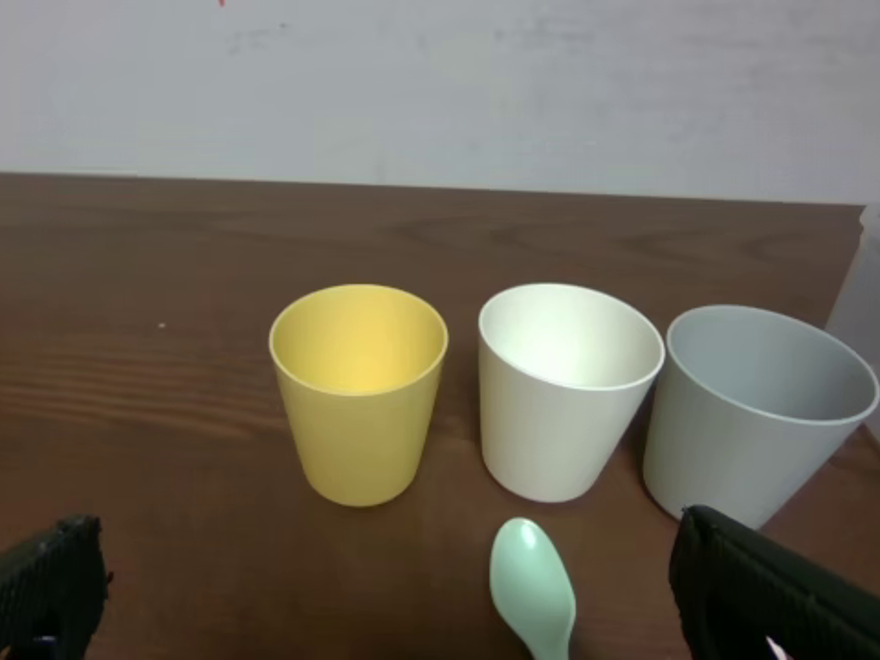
The yellow cup less wide than 20 centimeters? Return a boolean.

True

The yellow cup: how long? I need it in centimetres. No need to be exact.

10 centimeters.

Tell me the distance between the camera and the teal spoon. I need it in centimetres. No need to be exact.

24 centimeters.

In this picture, how far from the camera is the yellow cup? I need it in centimetres. No need to be exact.

29 centimeters.

